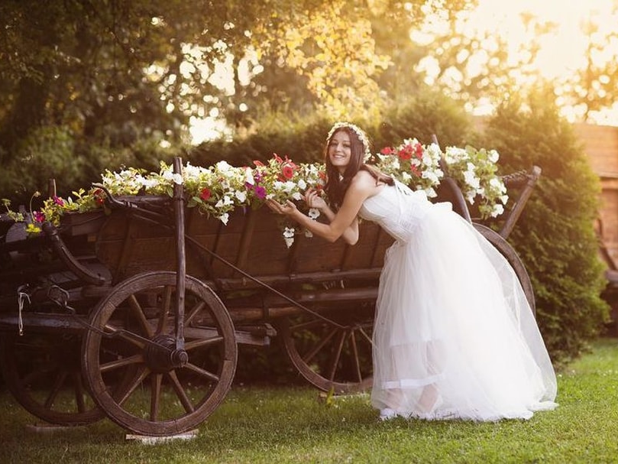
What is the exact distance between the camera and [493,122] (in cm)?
907

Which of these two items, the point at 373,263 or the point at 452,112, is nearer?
the point at 373,263

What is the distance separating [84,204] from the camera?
17.9 feet

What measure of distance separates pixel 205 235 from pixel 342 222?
3.27 feet

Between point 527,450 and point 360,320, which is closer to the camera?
point 527,450

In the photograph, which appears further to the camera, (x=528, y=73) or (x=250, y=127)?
(x=528, y=73)

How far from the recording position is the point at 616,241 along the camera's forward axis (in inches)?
498

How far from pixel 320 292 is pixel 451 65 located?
1832 centimetres

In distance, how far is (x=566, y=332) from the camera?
879 centimetres

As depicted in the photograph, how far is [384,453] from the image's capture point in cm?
487

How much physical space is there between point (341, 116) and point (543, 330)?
11.2 feet

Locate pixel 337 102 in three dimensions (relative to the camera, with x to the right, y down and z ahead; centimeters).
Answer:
(36, -164, 1031)

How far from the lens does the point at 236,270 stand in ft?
19.5

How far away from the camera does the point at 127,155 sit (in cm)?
970

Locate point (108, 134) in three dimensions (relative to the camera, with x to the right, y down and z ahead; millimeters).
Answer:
(-3802, -1858, 15547)

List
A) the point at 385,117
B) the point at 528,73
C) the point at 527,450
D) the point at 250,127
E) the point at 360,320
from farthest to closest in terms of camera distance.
the point at 528,73, the point at 250,127, the point at 385,117, the point at 360,320, the point at 527,450

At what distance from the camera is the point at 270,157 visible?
932 cm

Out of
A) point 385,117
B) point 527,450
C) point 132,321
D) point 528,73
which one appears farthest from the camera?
point 528,73

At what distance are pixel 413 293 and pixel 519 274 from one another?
5.50 ft

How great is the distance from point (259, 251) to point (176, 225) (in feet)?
2.68

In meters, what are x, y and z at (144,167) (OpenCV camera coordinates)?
(-1.93, -0.76, 9.60)

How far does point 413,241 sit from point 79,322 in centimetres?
249

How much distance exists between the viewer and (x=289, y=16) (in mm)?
9446
